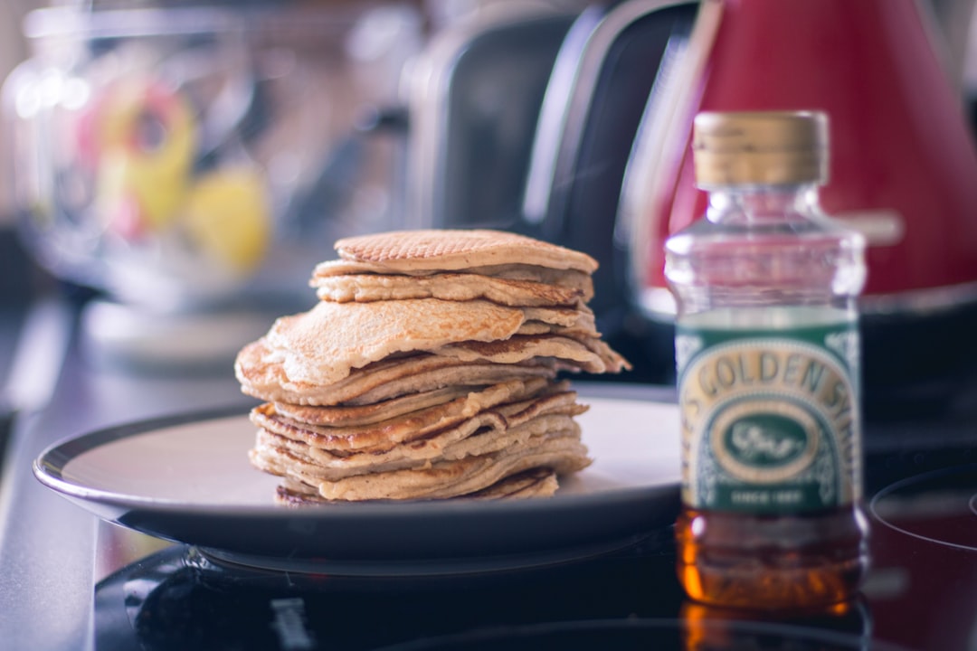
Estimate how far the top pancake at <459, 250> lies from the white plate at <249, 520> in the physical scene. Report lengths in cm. 13.5
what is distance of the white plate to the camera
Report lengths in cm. 65.0
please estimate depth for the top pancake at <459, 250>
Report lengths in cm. 71.4
